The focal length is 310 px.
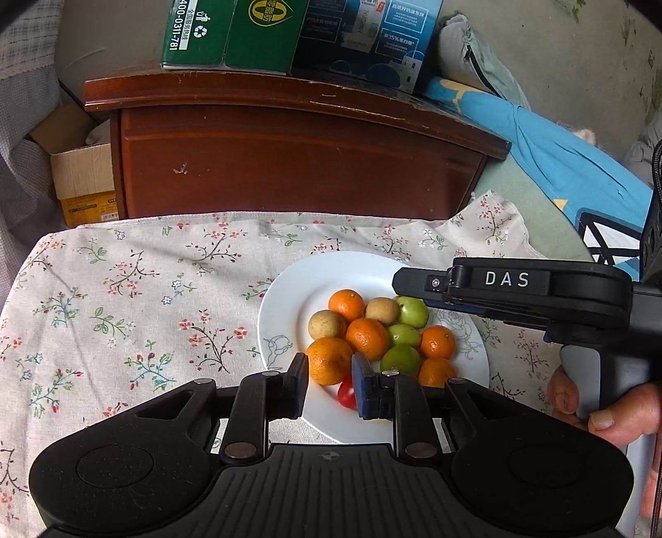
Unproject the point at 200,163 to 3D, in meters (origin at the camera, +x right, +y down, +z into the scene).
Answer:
(-0.126, -0.117, 0.258)

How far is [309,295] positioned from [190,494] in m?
0.223

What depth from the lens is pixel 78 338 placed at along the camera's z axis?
7.03 inches

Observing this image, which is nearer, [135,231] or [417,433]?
[417,433]

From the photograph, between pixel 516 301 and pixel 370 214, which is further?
pixel 370 214

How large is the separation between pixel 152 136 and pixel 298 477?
0.287 m

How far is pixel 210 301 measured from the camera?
242 mm

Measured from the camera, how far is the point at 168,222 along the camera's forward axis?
0.285 metres

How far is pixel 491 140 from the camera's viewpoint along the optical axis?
0.325m

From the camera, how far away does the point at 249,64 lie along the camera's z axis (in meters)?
0.199

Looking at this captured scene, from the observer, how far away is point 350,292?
0.818 feet

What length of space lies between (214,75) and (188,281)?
176mm

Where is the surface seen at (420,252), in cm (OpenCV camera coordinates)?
(11.0, -4.2, 37.5)

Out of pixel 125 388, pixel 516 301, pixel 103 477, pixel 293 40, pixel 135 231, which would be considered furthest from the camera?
pixel 135 231

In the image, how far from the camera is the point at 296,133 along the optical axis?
0.269 meters

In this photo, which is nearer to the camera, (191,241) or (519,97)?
(191,241)

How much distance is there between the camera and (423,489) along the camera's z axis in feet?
0.157

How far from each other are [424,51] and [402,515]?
0.565 metres

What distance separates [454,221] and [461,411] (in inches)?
15.22

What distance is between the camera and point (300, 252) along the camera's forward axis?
0.305 metres

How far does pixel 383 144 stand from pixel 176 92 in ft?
0.704

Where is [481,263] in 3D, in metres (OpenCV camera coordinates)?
(0.067, -0.010, 0.128)

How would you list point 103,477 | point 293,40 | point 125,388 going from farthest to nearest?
1. point 293,40
2. point 125,388
3. point 103,477
